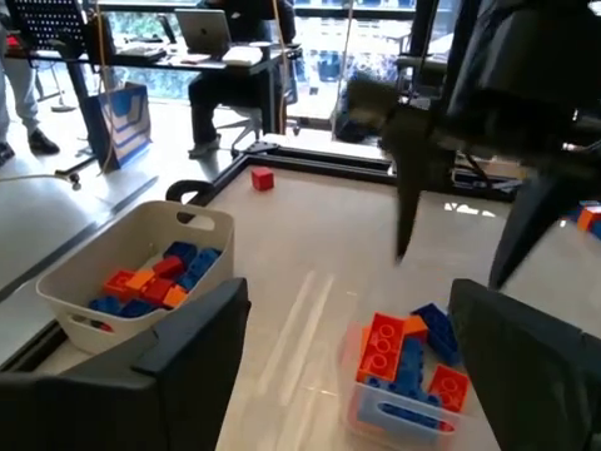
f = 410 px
From the camera's view, which side of the laptop should I push, right or left, to slide it away from the red block at 378,365?
Answer:
Right.
In a nearest-first ordering of the red block at 378,365 and the laptop by distance from the camera, would placing the laptop second be correct or wrong?
Answer:
Correct.
If this photo were mirrored horizontally, which would appear on the left, the laptop or the red block at 378,365?
Answer:
The red block.
Is the right half of the image free of the small orange block at 178,292?
Answer:
Yes.
Which has less clearance from the photo's top edge, the red block at 378,365 or the laptop?
Answer:
The laptop.
In a camera frame with z pointing forward, is the z-offset from the red block at 378,365 to the laptop positive or negative?
Answer:
Positive.
